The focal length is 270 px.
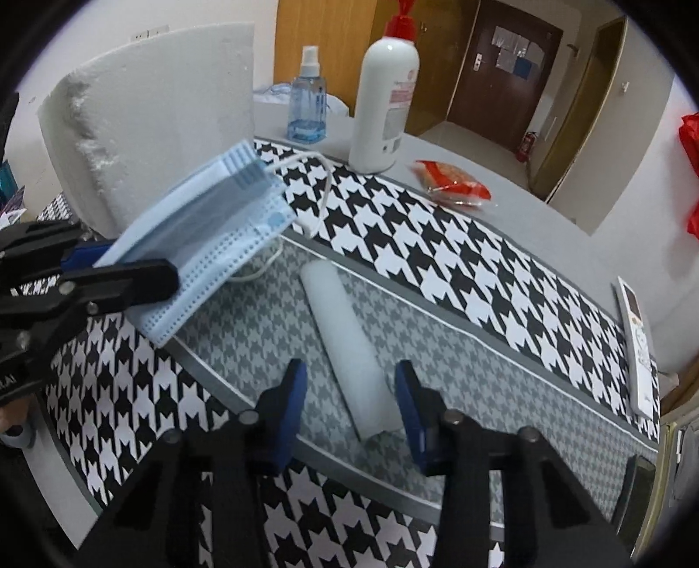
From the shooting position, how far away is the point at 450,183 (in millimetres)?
230

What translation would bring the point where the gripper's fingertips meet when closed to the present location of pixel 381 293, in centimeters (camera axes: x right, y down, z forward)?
(1.9, -3.9, 4.3)

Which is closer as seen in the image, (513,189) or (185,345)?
(185,345)

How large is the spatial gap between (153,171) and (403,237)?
0.202 metres

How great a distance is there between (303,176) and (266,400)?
0.221 m

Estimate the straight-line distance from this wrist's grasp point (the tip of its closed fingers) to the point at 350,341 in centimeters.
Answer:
1.7

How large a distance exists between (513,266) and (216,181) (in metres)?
0.234

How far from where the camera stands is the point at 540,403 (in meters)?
0.137

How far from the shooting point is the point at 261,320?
0.495 feet

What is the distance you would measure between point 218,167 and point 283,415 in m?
0.087

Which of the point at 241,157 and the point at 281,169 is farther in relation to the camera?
the point at 281,169

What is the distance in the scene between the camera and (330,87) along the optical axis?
3.512 feet

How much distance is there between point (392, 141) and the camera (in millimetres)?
234

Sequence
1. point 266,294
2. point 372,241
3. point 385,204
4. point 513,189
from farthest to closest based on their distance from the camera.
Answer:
point 513,189, point 385,204, point 372,241, point 266,294

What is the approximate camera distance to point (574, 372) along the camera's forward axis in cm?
15.2

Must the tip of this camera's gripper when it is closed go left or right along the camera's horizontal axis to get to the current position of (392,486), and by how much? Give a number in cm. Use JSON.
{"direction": "right", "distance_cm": 2.0}

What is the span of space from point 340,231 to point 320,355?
0.331ft

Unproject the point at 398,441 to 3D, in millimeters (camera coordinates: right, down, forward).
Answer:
(25, 74, 121)

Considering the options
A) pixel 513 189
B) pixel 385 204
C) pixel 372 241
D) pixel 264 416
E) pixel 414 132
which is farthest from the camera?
pixel 414 132

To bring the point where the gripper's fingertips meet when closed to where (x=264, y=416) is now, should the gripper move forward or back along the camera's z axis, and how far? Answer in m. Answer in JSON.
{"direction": "back", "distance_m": 0.051}

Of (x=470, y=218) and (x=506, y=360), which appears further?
(x=470, y=218)

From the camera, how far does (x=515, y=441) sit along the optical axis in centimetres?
6.5

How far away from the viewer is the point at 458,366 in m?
0.147

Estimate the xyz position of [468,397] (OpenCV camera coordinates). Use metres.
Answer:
(0.069, 0.058, 0.137)

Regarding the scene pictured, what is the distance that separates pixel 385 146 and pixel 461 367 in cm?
21.1

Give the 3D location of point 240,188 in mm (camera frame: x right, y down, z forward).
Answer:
(-40, -40, 87)

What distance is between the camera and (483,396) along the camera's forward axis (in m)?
0.138
